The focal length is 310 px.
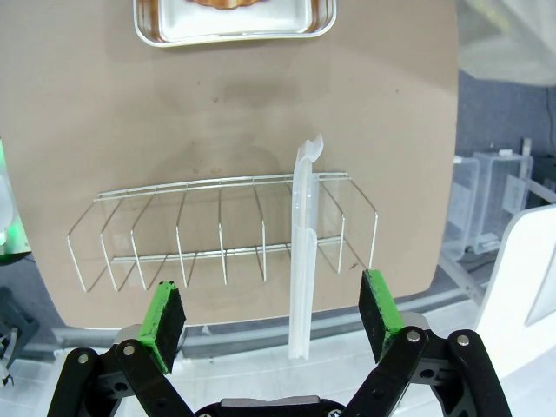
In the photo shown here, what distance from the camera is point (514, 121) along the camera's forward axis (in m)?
1.314

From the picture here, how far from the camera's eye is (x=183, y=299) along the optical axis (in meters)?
0.411

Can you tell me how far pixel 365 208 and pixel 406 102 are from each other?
0.142m

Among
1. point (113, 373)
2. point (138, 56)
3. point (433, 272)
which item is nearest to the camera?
point (113, 373)

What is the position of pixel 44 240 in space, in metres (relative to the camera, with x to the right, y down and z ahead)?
(-0.317, 0.035, 0.348)

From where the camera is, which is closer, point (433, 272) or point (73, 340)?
point (433, 272)

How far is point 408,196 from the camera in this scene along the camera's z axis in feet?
1.304

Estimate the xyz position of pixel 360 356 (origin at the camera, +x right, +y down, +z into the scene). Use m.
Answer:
(0.420, 0.726, 1.476)

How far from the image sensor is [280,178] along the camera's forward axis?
1.193 feet

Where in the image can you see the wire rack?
[226,230]

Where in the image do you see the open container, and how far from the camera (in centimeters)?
(233, 24), 28.9 centimeters

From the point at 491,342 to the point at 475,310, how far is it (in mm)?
1278

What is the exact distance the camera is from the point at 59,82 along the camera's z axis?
0.278 metres

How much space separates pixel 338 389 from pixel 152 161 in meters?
1.373

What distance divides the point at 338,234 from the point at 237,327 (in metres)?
1.345

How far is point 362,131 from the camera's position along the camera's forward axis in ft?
1.162

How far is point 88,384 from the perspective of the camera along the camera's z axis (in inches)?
2.93

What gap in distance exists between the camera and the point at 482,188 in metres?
1.335

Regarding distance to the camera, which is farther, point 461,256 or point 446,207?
point 461,256

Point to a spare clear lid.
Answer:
[303, 252]
